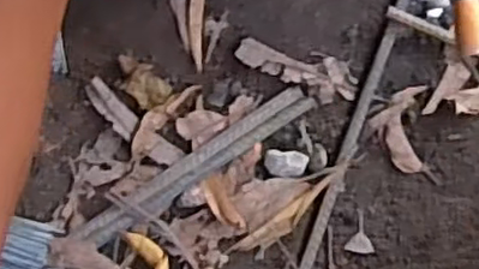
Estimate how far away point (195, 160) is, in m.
0.62
